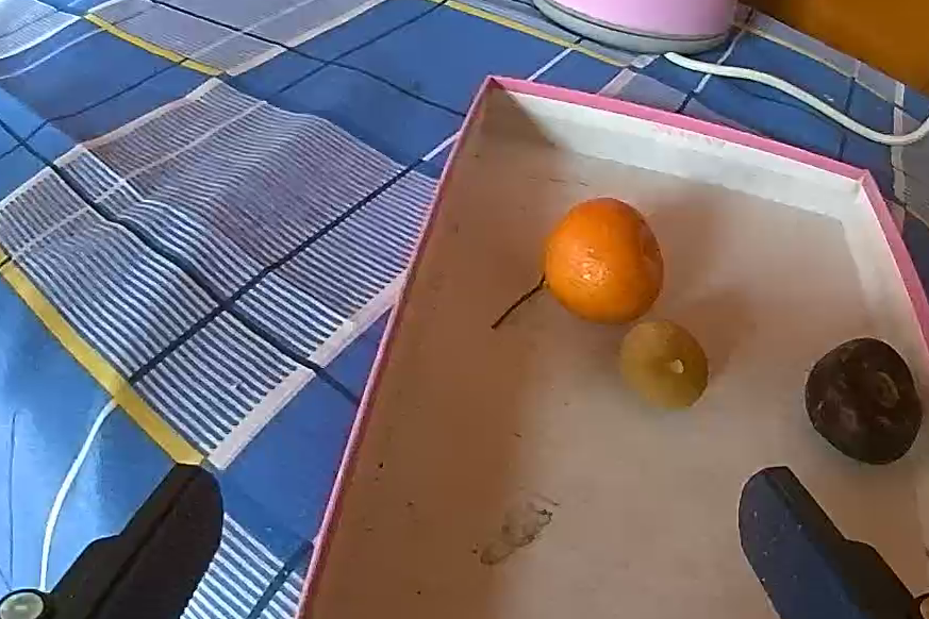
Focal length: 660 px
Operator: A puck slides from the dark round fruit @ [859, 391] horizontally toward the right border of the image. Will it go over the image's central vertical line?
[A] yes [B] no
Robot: [B]
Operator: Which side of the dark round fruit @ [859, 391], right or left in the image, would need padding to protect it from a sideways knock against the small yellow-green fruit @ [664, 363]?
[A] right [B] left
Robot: [B]
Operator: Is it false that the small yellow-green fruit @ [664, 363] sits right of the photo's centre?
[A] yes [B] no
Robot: [B]
